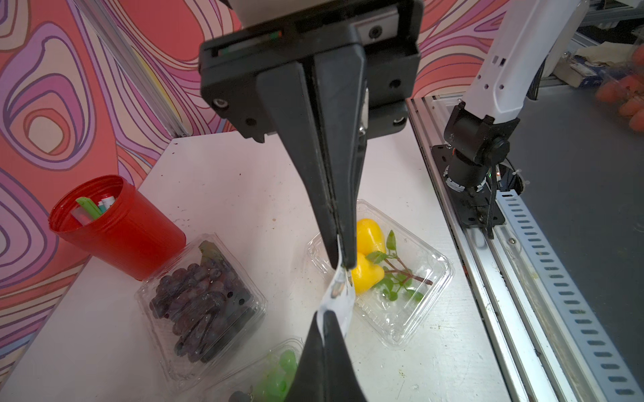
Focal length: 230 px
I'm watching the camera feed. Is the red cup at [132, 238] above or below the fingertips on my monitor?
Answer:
above
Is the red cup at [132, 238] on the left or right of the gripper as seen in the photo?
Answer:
left
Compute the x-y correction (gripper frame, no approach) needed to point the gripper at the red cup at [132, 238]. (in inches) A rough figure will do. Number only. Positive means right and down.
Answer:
[-12, 5]
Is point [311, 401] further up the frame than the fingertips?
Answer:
no
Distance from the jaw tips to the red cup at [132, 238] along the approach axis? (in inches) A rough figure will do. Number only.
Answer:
9
